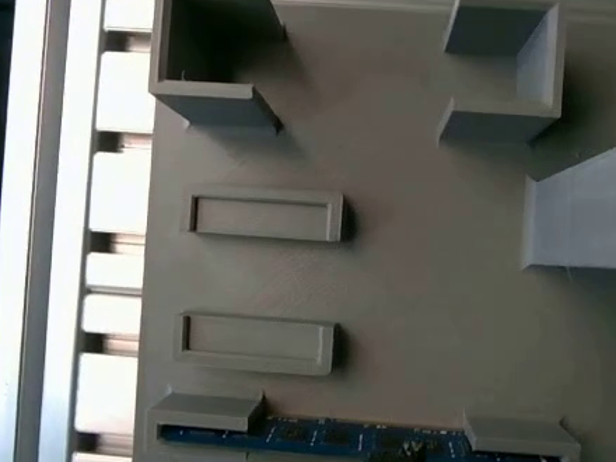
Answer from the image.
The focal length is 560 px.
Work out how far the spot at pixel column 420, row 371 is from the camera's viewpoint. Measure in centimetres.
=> 20.0
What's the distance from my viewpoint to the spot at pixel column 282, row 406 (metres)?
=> 0.207
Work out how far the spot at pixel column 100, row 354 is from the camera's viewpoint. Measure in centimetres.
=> 22.4
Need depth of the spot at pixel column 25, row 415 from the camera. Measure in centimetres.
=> 22.7
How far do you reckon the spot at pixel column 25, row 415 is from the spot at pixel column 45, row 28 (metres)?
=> 0.154
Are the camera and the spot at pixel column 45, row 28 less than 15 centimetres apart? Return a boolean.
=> False
